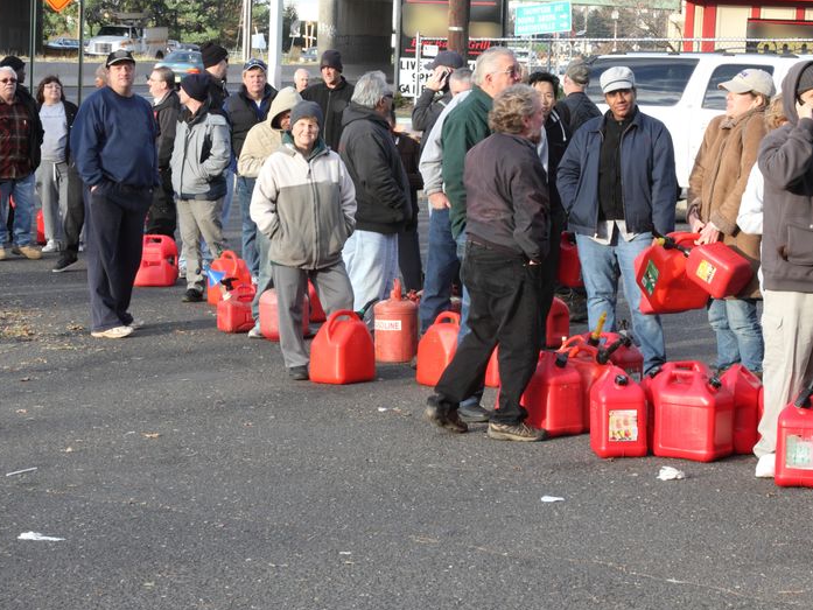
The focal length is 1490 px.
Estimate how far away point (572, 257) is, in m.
10.773
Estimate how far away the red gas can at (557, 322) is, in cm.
1049.2
